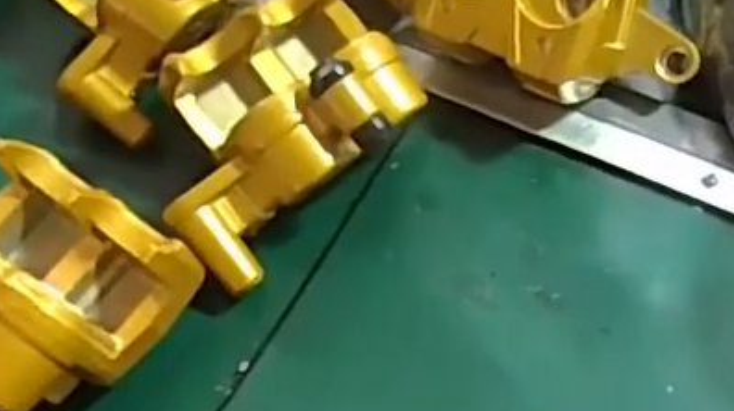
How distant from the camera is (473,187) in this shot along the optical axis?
0.374m

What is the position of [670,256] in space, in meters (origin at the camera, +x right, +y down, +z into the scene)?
(0.104, 0.018, 0.350)

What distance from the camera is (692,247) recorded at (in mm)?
351

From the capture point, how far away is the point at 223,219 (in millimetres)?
356

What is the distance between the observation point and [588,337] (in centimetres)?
33.7

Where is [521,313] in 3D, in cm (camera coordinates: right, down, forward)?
(5.1, 3.6, 34.5)

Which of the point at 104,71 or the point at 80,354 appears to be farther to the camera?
the point at 104,71

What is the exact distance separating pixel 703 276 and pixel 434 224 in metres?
0.094

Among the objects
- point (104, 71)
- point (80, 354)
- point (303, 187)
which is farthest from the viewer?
point (104, 71)

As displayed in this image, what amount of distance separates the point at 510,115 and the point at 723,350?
0.116 m

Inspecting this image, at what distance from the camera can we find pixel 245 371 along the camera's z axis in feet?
1.146

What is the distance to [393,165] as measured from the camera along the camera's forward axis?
0.382 meters

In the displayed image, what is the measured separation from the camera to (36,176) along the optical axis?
35.2cm

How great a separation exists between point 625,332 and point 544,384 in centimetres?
3.2

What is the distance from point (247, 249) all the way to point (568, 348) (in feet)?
0.366

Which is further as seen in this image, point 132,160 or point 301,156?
point 132,160

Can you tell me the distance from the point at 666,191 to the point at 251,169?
0.478 ft

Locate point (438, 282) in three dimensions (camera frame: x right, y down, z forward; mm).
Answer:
(24, 26, 355)

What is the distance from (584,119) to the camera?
1.253ft

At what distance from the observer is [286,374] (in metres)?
0.347

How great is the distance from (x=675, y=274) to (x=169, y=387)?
169mm

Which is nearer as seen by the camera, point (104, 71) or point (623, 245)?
point (623, 245)

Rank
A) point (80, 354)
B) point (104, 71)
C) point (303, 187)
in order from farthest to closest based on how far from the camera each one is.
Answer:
point (104, 71)
point (303, 187)
point (80, 354)
